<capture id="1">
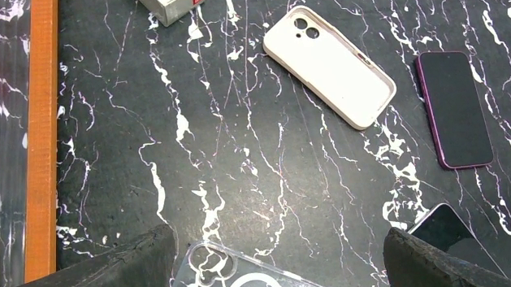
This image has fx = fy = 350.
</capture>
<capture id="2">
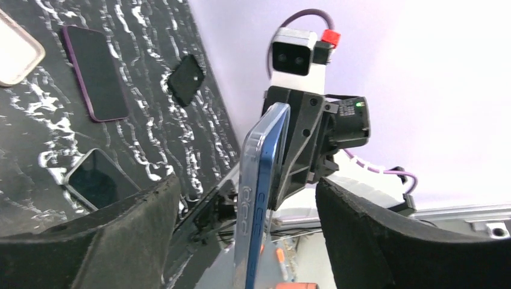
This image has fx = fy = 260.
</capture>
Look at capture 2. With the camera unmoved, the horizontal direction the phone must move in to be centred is right.
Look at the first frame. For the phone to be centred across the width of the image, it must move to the left.
